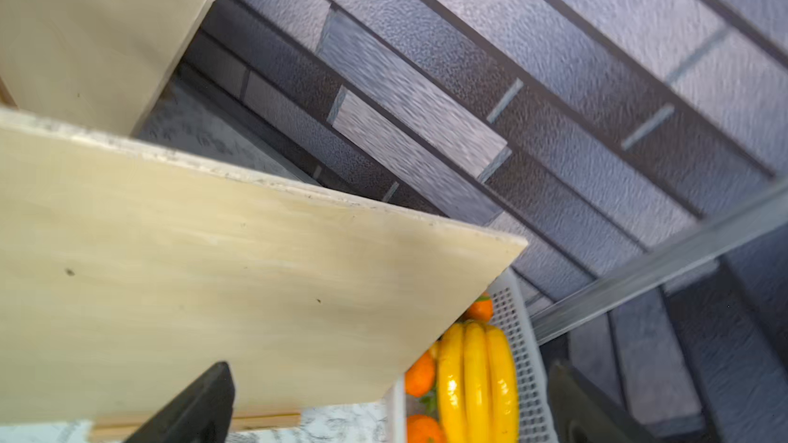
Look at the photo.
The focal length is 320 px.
**how far forward must the claw go to be level with the board near (126, 263)
Report lengths in centimeters. Leave out the unit.**
9.0

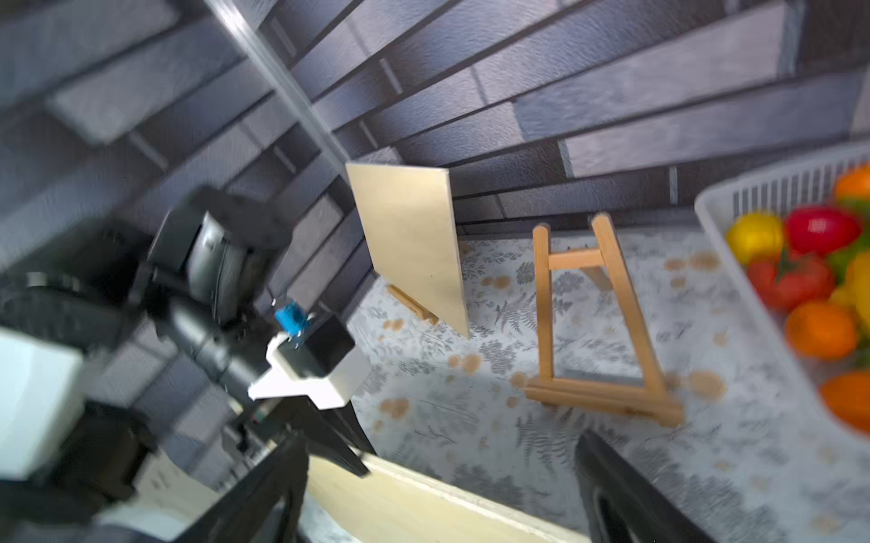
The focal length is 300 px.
**how far forward must the claw go to be level with the wooden easel near (648, 400)
Report lengths in centimeters. Leave out the unit.**
21.5

